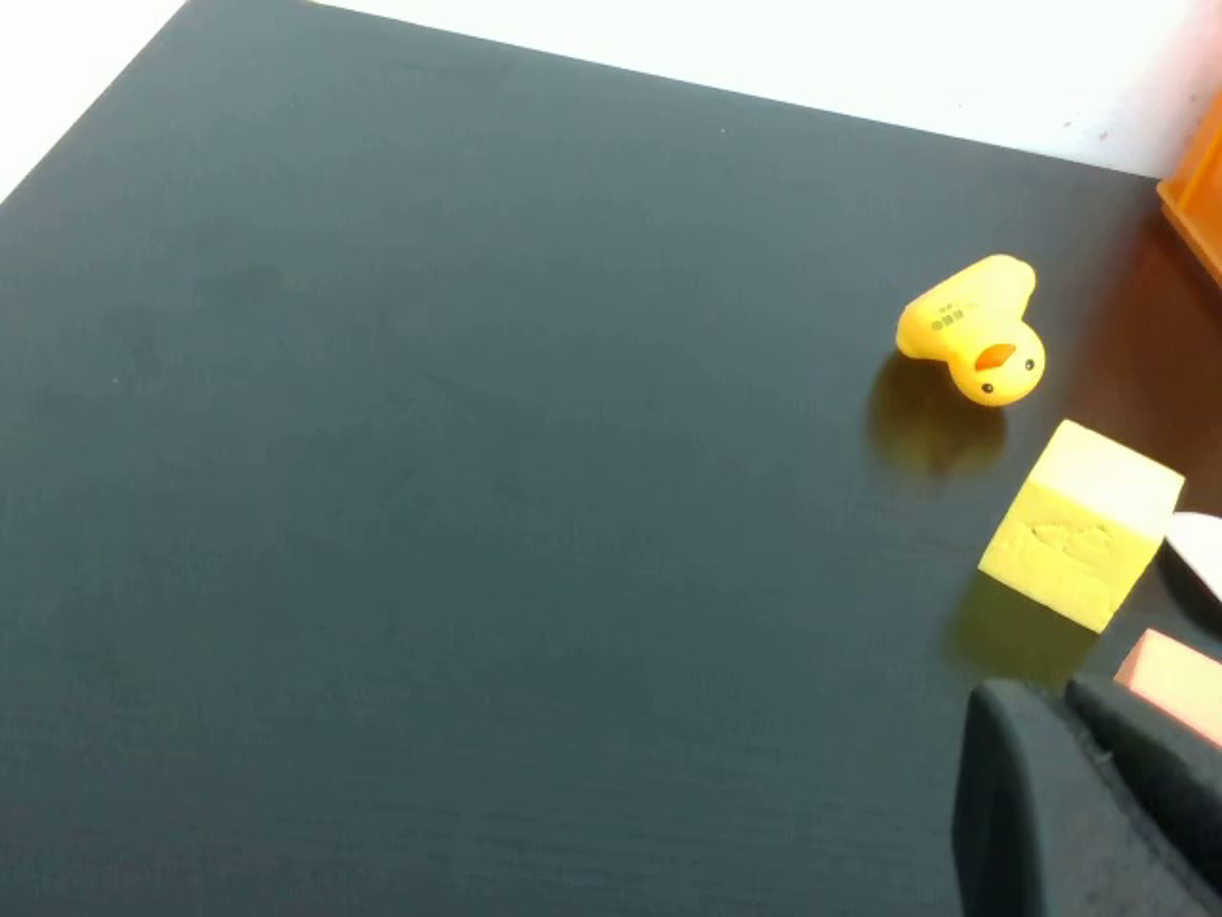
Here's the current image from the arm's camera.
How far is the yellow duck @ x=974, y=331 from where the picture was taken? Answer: 37.6 cm
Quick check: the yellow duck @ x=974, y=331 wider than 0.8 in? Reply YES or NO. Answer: YES
